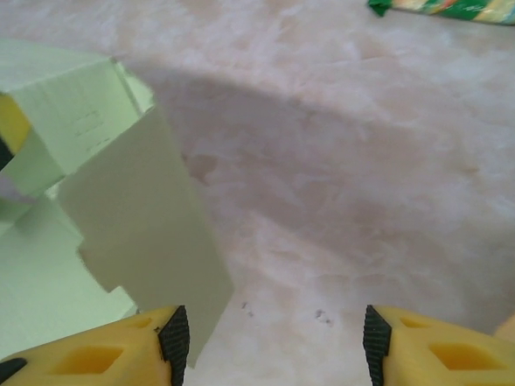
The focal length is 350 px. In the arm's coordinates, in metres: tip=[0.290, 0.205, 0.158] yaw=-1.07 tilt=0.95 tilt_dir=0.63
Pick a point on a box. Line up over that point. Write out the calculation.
Box: pixel (91, 123)
Going straight down, the gripper lands at: (317, 353)
Offset right in the picture ≈ -0.066 m
Offset up in the picture ≈ 0.069 m
Picture right, in the arm's axes = (cos(yaw), sin(yaw)) = (cos(-1.07), sin(-1.07)) = (0.480, -0.877)
Picture up, in the arm's axes = (-sin(yaw), cos(yaw)) = (0.877, 0.480)
Move = offset right × picture right + offset up × picture up = -0.066 × (0.480, -0.877) + 0.069 × (0.877, 0.480) = (0.029, 0.091) m
Goal = tip + move = (0.290, 0.205) + (0.029, 0.091) = (0.319, 0.296) m
Length of the move = √(0.029² + 0.091²) = 0.096 m
Lined up before moving (within 0.02 m)? 0.096 ≥ 0.02, so no
